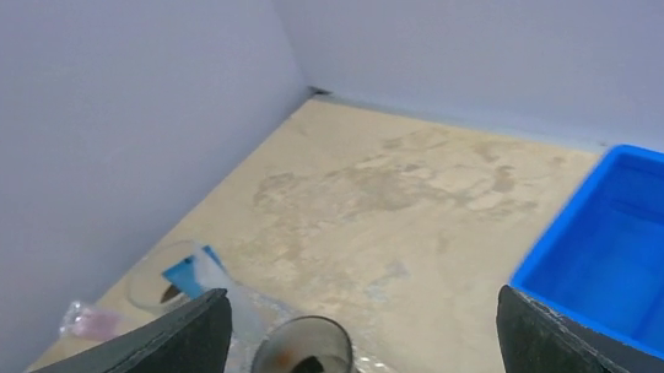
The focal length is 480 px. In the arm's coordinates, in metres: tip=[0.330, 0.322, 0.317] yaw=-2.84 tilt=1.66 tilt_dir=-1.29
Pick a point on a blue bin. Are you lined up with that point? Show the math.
Blue bin: at (642, 260)
Spot straight below the gripper: below the picture
Error right in the picture ~ 0.192 m
Error up in the picture ~ 0.220 m
Picture right, in the arm's axes = (cos(yaw), sin(yaw)) = (cos(-2.84), sin(-2.84)) = (-0.955, -0.297)
Picture up, in the arm's axes = (-sin(yaw), cos(yaw)) = (0.297, -0.955)
Move = error right * picture right + error up * picture up = 0.192 * (-0.955, -0.297) + 0.220 * (0.297, -0.955) = (-0.118, -0.267) m
New position = tip + move = (0.330, 0.322) + (-0.118, -0.267) = (0.212, 0.055) m
Distance to move = sqrt((-0.118)**2 + (-0.267)**2) = 0.292 m
Lined up (within 0.02 m)? 0.292 >= 0.02, so no
